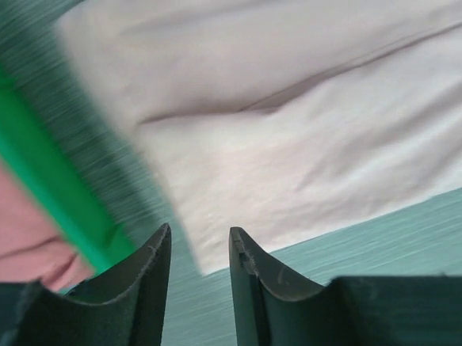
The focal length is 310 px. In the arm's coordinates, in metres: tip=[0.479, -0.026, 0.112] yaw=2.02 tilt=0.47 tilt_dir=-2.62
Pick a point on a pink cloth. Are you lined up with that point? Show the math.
Pink cloth: pixel (6, 241)
Going straight down, the gripper lands at: (207, 166)
Offset right in the image ≈ -0.146 m
Offset up in the image ≈ -0.048 m
Image right, in the arm's axes = (cos(yaw), sin(yaw)) = (cos(2.02), sin(2.02)) = (-0.434, 0.901)
Image up, in the arm's axes = (-sin(yaw), cos(yaw)) = (-0.901, -0.434)
Move = offset right × image right + offset up × image up = -0.146 × (-0.434, 0.901) + (-0.048) × (-0.901, -0.434) = (0.107, -0.111) m
Target = tip + move = (0.479, -0.026) + (0.107, -0.111) = (0.586, -0.137) m
Length of the move = √(0.107² + (-0.111)²) = 0.154 m
Lined up (within 0.02 m)? 0.154 ≥ 0.02, so no
